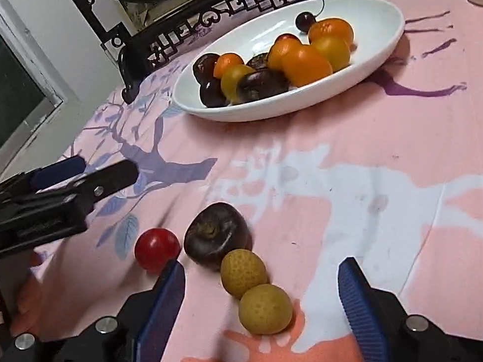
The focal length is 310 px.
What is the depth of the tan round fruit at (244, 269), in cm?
15.5
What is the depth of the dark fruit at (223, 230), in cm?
18.3
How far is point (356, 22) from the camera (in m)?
0.306
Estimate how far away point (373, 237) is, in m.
0.148
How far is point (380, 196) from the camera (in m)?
0.163
